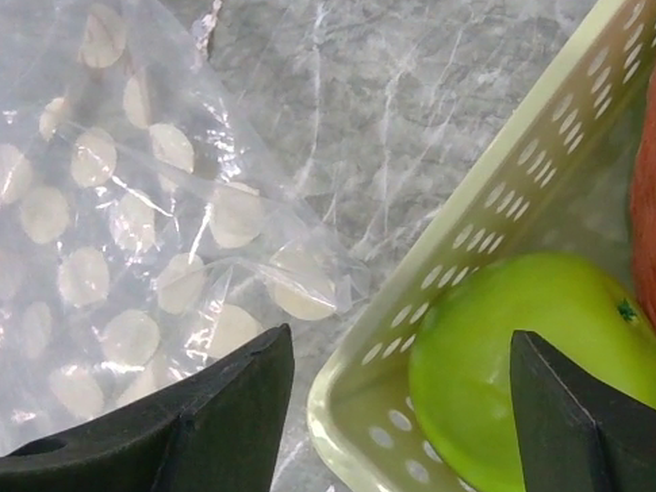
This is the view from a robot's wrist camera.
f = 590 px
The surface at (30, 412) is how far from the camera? 332 mm.
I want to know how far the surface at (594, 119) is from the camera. 189 mm.
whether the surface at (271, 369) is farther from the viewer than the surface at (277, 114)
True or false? False.
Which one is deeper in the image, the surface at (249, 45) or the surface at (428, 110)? The surface at (249, 45).
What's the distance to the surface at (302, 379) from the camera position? 264 mm.
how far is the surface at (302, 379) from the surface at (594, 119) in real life 162 mm.
